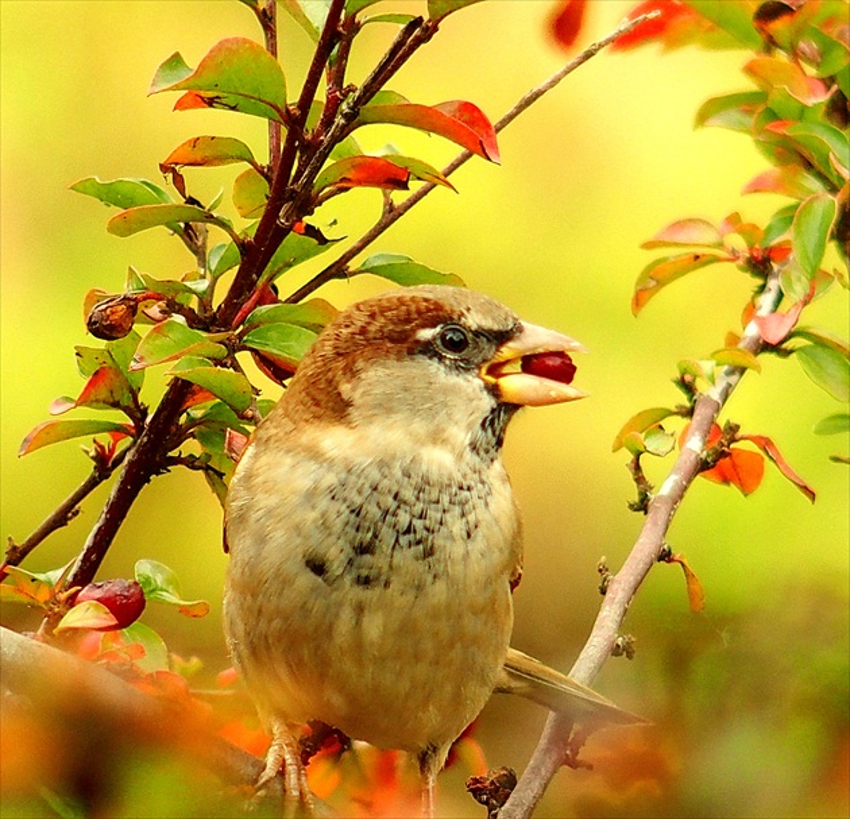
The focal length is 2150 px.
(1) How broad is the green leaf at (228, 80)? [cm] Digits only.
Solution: 1.0
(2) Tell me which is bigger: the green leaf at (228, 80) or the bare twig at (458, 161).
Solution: bare twig
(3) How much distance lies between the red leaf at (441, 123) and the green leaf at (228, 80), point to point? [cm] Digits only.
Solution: 3.0
